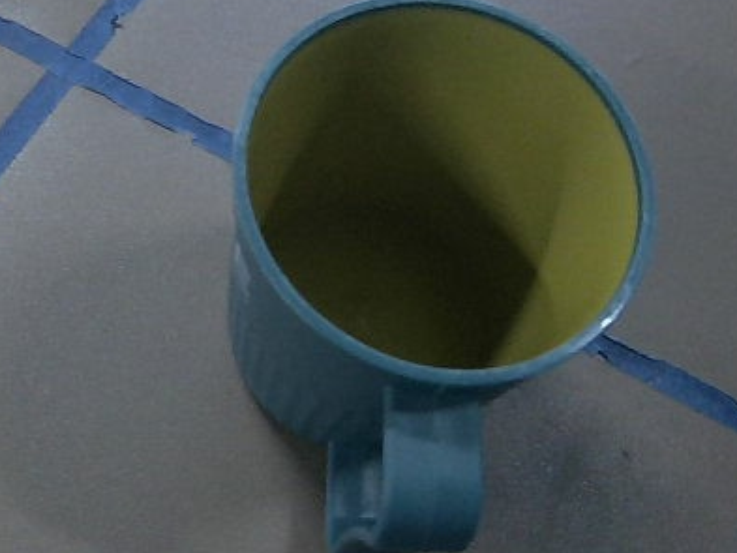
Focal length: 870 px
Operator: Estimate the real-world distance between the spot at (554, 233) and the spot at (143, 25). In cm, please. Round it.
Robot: approx. 15cm
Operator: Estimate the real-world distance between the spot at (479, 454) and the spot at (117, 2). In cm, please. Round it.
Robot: approx. 20cm
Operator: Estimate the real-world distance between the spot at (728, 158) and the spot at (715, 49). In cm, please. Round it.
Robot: approx. 5cm
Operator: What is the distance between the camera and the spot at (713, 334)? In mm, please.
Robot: approx. 274mm
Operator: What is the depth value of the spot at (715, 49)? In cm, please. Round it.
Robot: approx. 32cm
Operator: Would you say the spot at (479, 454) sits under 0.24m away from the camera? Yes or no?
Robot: yes
